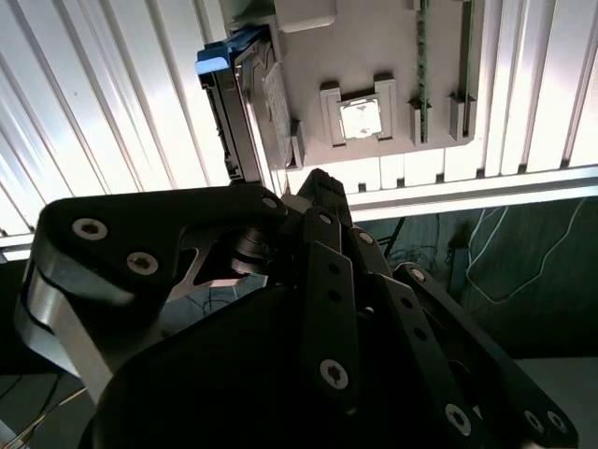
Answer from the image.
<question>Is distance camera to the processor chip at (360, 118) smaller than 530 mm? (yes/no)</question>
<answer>yes</answer>
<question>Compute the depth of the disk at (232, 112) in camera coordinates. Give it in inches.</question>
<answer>approx. 7.8 in</answer>
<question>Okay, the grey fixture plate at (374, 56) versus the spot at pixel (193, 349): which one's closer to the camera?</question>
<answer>the spot at pixel (193, 349)</answer>
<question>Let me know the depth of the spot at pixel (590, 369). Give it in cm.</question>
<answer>approx. 172.1 cm</answer>
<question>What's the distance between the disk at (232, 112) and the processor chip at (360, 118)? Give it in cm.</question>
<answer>approx. 16.6 cm</answer>
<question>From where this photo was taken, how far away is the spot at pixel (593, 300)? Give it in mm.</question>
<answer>approx. 1583 mm</answer>
